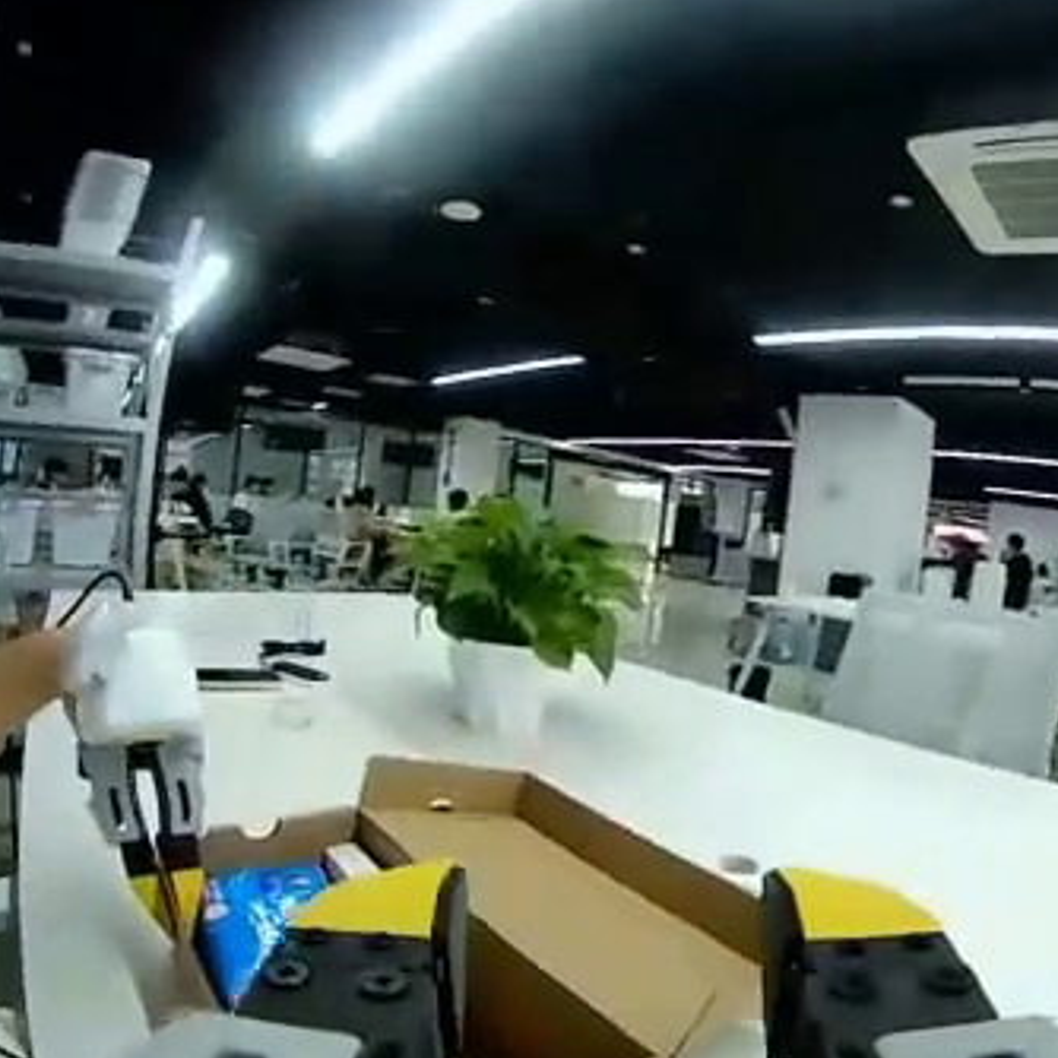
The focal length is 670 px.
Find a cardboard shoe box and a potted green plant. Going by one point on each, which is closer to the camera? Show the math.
Cardboard shoe box: at (612, 951), depth ≈ 33.1 cm
Potted green plant: at (527, 593), depth ≈ 88.0 cm
Compare the depths: 33.1 < 88.0
Closer: cardboard shoe box
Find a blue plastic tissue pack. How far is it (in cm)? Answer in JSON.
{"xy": [245, 904], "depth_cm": 33.3}
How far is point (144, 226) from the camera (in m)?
2.952
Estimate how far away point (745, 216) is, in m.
2.866
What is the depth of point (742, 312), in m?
4.008
